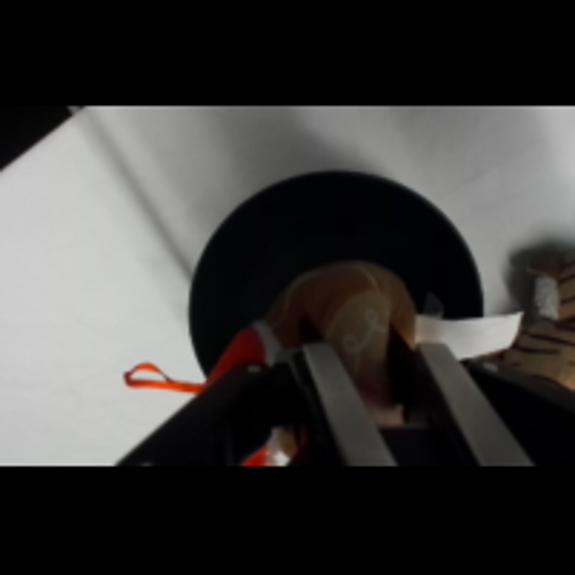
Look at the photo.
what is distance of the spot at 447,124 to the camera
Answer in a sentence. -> The spot at 447,124 sits 24 cm from the camera.
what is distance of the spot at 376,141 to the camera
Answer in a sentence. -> The spot at 376,141 sits 24 cm from the camera.
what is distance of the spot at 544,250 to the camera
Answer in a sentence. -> The spot at 544,250 sits 25 cm from the camera.
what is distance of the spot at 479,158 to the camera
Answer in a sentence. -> The spot at 479,158 sits 24 cm from the camera.
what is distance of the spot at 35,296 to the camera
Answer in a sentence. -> The spot at 35,296 sits 28 cm from the camera.
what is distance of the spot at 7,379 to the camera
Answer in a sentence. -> The spot at 7,379 sits 30 cm from the camera.
